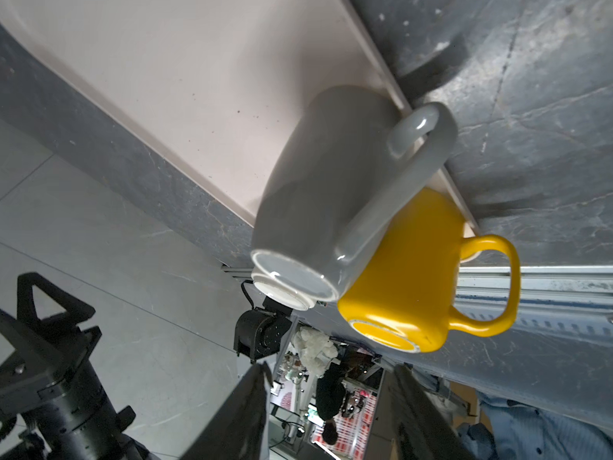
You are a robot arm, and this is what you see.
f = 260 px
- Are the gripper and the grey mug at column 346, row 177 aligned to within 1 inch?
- no
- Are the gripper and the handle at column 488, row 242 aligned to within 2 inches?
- no
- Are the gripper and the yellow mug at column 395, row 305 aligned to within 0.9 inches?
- no
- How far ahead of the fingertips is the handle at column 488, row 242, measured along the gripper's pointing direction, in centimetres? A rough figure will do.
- 10 centimetres ahead.
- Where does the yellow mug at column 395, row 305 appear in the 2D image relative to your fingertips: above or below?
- In the 2D image, the yellow mug at column 395, row 305 is above the fingertips.
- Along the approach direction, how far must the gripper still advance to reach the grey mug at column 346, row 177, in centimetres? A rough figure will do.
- Around 6 centimetres to go.
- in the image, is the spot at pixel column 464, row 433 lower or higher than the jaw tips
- The spot at pixel column 464, row 433 is lower in the image.
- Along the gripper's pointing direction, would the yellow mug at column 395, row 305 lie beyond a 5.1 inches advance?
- no
